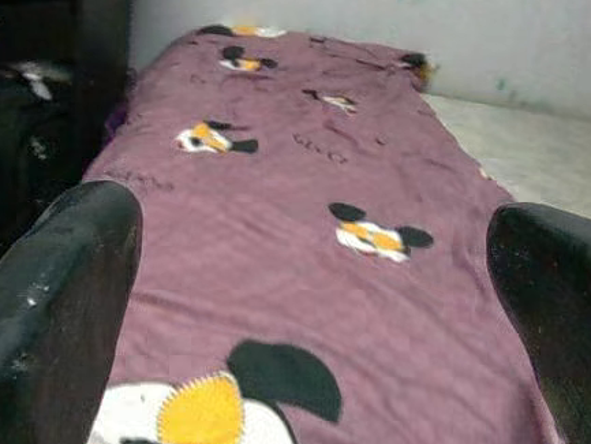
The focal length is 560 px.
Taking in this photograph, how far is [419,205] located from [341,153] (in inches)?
7.00

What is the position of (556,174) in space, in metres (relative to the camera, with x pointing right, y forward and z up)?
(0.514, 1.106, 0.095)

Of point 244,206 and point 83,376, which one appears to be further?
point 244,206

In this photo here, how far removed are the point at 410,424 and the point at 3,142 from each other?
0.824 meters

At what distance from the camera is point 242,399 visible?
463mm

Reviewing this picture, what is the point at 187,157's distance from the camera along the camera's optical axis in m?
0.841

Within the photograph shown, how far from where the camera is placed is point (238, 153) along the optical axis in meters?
0.878

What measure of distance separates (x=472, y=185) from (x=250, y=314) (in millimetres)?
512

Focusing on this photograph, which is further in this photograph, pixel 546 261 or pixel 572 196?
pixel 572 196

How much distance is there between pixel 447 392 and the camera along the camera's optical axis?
51.0 centimetres

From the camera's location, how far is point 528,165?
111.8 cm

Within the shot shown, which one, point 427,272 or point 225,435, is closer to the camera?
point 225,435

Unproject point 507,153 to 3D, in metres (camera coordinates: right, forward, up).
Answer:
(0.440, 1.162, 0.143)

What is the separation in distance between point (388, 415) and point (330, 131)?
0.622 meters

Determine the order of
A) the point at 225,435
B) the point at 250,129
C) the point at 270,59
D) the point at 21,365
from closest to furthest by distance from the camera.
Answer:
the point at 21,365, the point at 225,435, the point at 250,129, the point at 270,59

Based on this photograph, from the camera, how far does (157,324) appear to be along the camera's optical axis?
0.524 metres

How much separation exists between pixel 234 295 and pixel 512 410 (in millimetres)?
278

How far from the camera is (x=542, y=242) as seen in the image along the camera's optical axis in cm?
8.8

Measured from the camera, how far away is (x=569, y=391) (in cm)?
8.1

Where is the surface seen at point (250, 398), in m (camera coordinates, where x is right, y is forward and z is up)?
(-0.037, 0.466, -0.143)

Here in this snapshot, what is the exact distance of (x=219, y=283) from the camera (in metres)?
0.593

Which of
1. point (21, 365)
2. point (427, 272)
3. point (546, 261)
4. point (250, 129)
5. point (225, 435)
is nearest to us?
point (21, 365)

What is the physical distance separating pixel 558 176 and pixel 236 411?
884 mm
